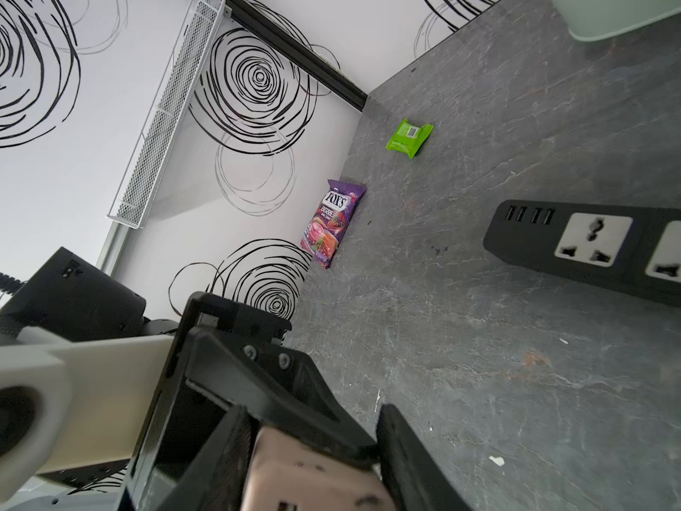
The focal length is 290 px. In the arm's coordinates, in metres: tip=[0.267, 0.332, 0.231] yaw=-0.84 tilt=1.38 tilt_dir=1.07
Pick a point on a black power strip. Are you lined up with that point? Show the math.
Black power strip: at (645, 252)
Where the gripper would land, going straight down: (314, 417)
Error right in the image ≈ 0.078 m
Error up in the image ≈ 0.095 m
Image right, in the arm's axes = (cos(yaw), sin(yaw)) = (cos(-0.84), sin(-0.84)) = (0.667, -0.745)
Image up, in the arm's axes = (-sin(yaw), cos(yaw)) = (0.745, 0.667)
Move = error right * image right + error up * image up = 0.078 * (0.667, -0.745) + 0.095 * (0.745, 0.667) = (0.123, 0.005) m
New position = tip + move = (0.267, 0.332) + (0.123, 0.005) = (0.390, 0.337) m
Distance to move = sqrt(0.123^2 + 0.005^2) = 0.123 m
Lined up (within 0.02 m)? 0.123 >= 0.02, so no
